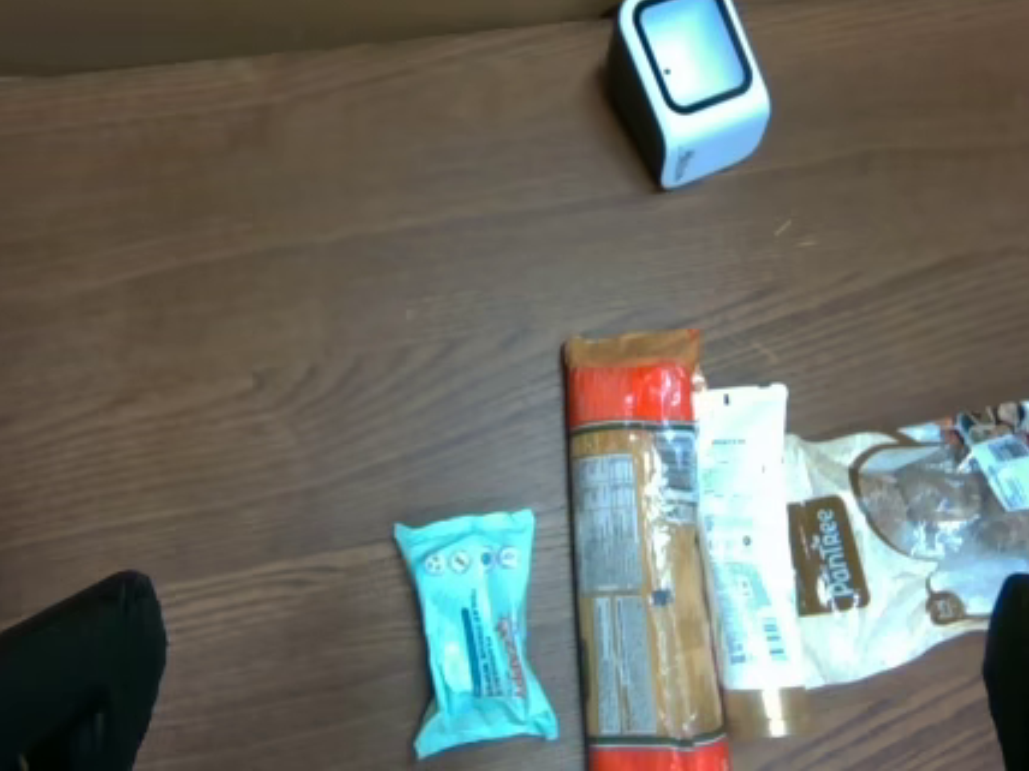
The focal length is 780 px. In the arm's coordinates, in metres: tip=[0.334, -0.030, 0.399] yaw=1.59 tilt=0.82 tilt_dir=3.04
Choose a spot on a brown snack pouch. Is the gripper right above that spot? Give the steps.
Brown snack pouch: pixel (643, 611)
Going straight down, the gripper lands at: (473, 629)
Error right in the image ≈ 0.097 m
Error up in the image ≈ 0.010 m
Image right, in the arm's axes = (cos(yaw), sin(yaw)) = (cos(1.59), sin(1.59)) = (-0.019, 1.000)
Image up, in the arm's axes = (-sin(yaw), cos(yaw)) = (-1.000, -0.019)
Move = error right · image right + error up · image up = 0.097 · (-0.019, 1.000) + 0.010 · (-1.000, -0.019) = (-0.012, 0.097) m
New position = tip + move = (0.334, -0.030) + (-0.012, 0.097) = (0.322, 0.067) m
Distance to move = √((-0.012)² + 0.097²) = 0.098 m
Lined up (within 0.02 m)? 0.098 ≥ 0.02, so no
